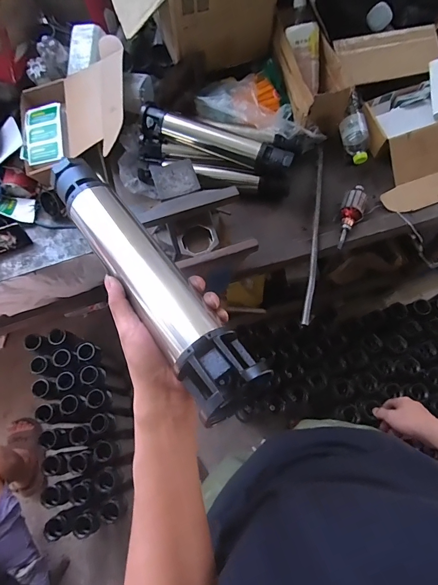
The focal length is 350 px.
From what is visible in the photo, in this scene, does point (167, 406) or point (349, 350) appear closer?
point (167, 406)

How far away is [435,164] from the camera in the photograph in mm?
890

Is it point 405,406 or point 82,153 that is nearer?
point 405,406

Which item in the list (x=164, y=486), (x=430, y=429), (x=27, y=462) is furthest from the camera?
(x=27, y=462)

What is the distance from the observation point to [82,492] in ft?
3.29

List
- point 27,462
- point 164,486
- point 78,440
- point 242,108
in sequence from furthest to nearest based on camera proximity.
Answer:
point 27,462, point 78,440, point 242,108, point 164,486

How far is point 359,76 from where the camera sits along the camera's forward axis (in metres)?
0.90

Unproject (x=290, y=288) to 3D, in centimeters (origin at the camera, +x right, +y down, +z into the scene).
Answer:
(30.1, -1.6, 149.4)

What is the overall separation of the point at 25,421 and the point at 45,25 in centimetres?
136.9

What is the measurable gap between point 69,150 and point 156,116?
0.27 meters

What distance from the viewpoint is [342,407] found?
3.561 ft

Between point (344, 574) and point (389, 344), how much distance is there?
3.283ft

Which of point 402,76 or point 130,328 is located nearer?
point 130,328

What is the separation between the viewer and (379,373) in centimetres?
110.3

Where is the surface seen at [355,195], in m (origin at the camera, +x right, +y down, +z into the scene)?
(0.328, -0.233, 0.851)

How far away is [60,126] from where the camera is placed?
949 millimetres

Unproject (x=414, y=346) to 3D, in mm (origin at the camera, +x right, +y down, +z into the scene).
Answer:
(622, 173, 1128)

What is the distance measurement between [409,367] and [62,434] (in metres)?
1.09

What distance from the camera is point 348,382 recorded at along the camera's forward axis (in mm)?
1108

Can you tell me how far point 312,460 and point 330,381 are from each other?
74.0 centimetres

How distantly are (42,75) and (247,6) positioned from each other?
0.57 metres

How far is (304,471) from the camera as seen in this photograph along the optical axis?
379 millimetres

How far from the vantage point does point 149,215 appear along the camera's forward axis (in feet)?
2.17
